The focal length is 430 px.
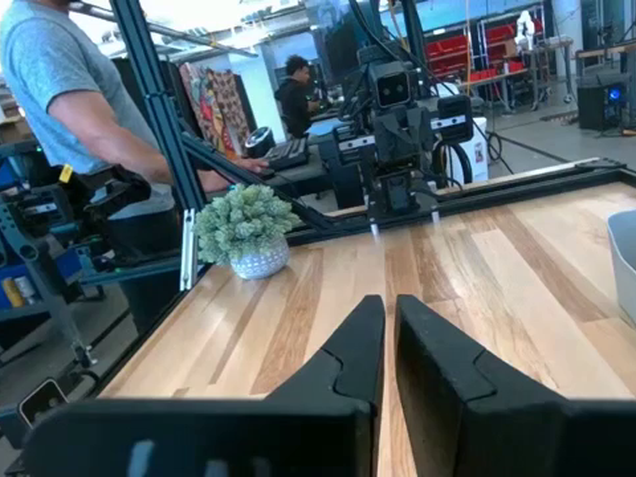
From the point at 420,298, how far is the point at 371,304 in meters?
0.365

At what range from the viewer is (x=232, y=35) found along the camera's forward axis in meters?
3.725

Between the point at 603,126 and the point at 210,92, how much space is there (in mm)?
2893

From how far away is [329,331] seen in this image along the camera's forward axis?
43.7 centimetres

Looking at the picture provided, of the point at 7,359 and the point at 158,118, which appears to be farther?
the point at 7,359

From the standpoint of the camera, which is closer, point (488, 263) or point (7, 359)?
point (488, 263)

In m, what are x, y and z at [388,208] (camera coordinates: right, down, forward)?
(0.118, -0.049, 0.706)

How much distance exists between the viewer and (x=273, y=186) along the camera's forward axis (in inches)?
30.46

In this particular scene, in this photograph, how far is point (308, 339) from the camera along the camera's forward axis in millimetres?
437

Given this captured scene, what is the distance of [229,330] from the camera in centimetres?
49.5

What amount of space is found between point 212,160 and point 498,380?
2.393ft

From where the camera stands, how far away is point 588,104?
3.191m

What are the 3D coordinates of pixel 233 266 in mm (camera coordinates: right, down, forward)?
(-122, 42, 641)

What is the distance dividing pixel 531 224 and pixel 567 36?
3.873 m

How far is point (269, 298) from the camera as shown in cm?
54.1

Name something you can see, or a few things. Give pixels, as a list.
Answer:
- person (65, 80)

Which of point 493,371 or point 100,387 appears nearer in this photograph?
point 493,371

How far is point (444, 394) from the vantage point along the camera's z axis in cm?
6.4
